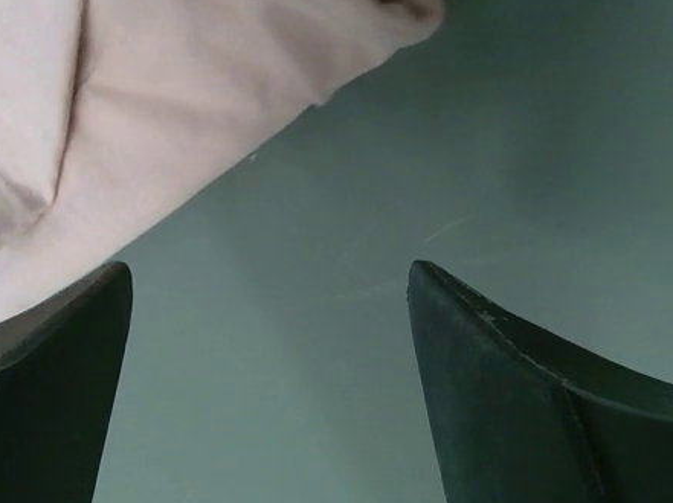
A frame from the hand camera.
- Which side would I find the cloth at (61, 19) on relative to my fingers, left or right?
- left
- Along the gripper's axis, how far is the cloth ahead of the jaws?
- roughly 87 millimeters
